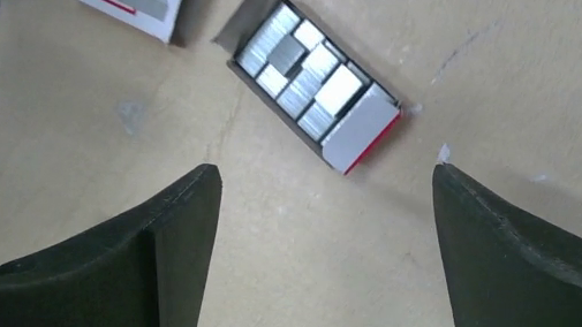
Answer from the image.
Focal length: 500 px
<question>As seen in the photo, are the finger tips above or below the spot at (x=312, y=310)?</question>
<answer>Above.</answer>
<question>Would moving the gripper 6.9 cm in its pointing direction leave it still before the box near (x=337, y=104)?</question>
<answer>No.</answer>
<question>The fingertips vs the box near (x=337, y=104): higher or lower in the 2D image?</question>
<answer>Lower.</answer>
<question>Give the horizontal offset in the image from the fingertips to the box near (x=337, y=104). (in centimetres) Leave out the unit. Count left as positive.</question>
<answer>-0.4</answer>
